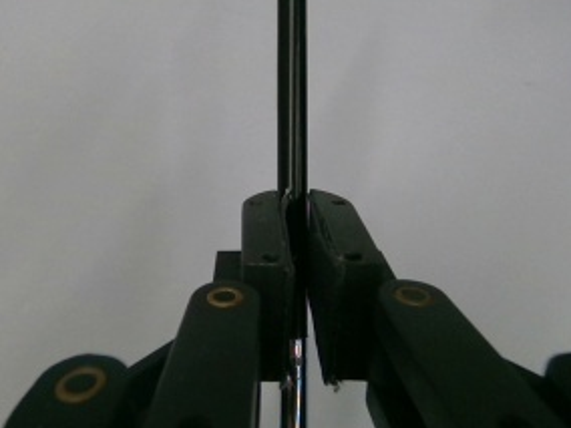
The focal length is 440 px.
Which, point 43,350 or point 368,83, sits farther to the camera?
point 368,83

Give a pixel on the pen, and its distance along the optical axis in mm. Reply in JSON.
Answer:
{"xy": [290, 73], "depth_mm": 88}

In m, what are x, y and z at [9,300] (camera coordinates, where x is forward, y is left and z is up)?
(0.164, 0.109, -0.034)

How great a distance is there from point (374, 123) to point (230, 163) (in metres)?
0.064

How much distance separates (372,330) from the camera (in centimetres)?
7.9

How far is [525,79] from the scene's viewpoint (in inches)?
7.71

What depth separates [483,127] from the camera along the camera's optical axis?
189mm

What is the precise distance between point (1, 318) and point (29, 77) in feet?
0.355

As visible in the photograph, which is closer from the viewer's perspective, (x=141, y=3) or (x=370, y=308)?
(x=370, y=308)

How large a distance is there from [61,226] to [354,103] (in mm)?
134

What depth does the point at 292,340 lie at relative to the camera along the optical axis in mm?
88

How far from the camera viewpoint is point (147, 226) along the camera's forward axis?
174 millimetres

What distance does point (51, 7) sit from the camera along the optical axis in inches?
7.88

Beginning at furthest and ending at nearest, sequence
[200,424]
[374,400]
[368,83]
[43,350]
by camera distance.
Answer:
[368,83] > [43,350] > [374,400] > [200,424]

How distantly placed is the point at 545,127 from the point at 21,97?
229 millimetres

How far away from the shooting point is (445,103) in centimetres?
19.2

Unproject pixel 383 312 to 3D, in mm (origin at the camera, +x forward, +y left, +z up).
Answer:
(71, -15, -16)

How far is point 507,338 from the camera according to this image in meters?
0.167
